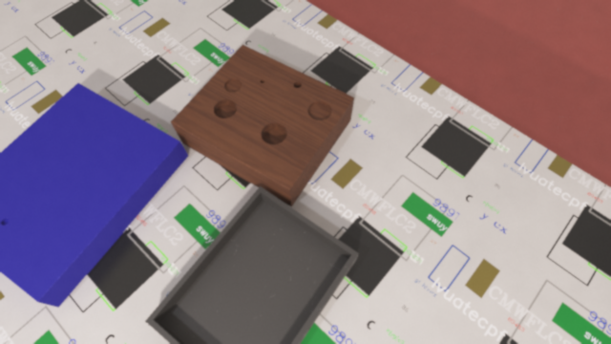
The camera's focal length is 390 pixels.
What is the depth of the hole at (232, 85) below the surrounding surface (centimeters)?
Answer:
0.4 centimeters
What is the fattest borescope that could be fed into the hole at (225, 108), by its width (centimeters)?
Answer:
2.3 centimeters
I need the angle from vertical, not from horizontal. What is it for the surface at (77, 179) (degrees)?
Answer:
90 degrees
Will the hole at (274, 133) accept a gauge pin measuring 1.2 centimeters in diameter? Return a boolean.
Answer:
True
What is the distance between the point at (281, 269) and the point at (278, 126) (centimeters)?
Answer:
13.6 centimeters
